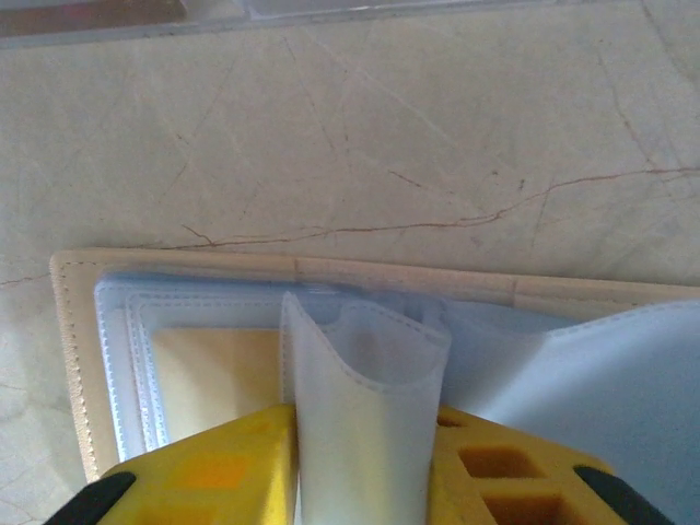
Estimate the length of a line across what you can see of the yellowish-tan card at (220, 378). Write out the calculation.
Real size ~ 2.8 cm
Edge pixels: (158, 386), (279, 371)
Size in the image = sqrt((279 - 158)**2 + (386 - 371)**2) = 122 px
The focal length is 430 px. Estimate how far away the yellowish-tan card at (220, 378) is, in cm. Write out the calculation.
Distance from the camera = focal length * real size / size in the image = 430 * 2.8 / 122 = 9.9 cm
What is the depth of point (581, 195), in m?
0.077
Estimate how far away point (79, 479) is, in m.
0.127
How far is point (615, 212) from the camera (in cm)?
7.7
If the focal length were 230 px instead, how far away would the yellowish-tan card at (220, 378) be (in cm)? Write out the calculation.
Distance from the camera = focal length * real size / size in the image = 230 * 2.8 / 122 = 5.3 cm
